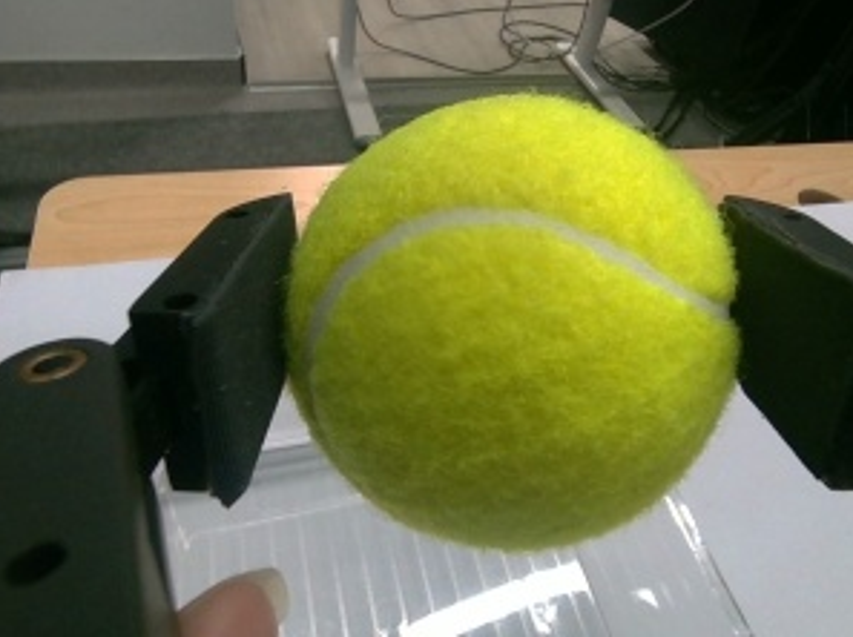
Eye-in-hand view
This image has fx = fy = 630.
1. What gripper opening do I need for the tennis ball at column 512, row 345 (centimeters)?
Roughly 6.7 cm.
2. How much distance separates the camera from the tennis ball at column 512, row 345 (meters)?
Roughly 0.080 m.
